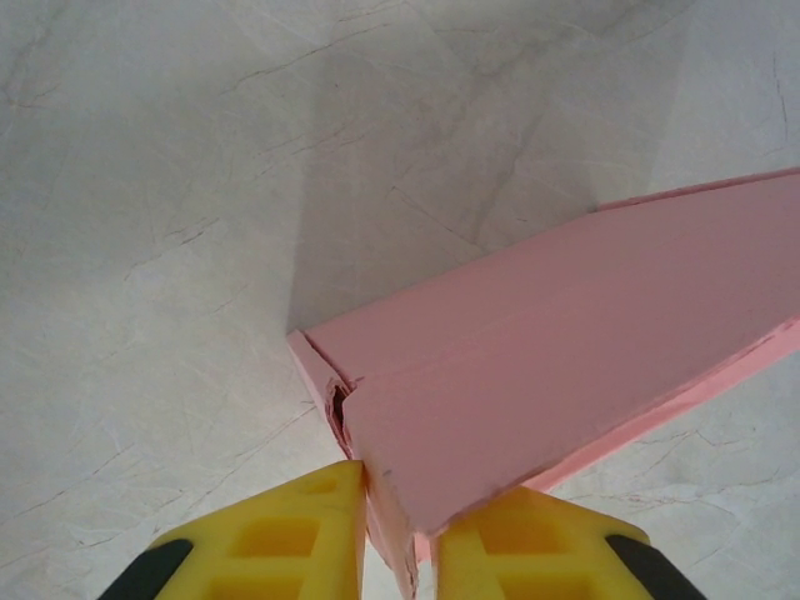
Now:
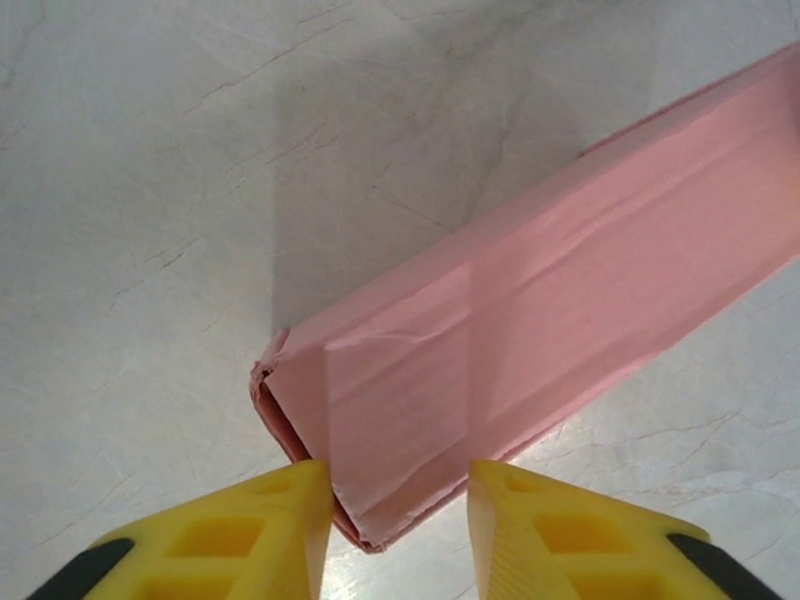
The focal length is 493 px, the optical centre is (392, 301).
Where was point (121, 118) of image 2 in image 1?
[155, 91]
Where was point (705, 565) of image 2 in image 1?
on the gripper
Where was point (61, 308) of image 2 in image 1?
[75, 274]
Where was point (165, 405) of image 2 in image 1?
[170, 380]
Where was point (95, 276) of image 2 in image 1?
[113, 246]
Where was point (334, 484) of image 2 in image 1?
moved
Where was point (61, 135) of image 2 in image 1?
[93, 101]
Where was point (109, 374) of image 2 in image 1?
[117, 344]
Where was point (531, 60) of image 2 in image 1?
[549, 86]
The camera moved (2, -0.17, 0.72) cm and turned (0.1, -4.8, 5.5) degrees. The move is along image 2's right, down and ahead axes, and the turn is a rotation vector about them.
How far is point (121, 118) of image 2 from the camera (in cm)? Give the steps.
Match in image 1: (155, 91)
Lens distortion: small
With the camera's turn undone = (155, 91) rotated by (-0.1, 4.8, -5.5) degrees = (186, 121)
Parallax in x = 186 - 121 = 65 px
Pixels from centre = 186 - 392 = -206 px
Depth = (focal length * move right - pixels from centre * move ahead) / parallax = (493 * 2 - (-206) * 0.72) / 65 = (986 - (-148.32)) / 65 = 1134.32 / 65 = 17.5 cm
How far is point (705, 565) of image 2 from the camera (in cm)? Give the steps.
Match in image 1: it moves with the camera, so can't triangulate
Depth ~ 5.7 cm
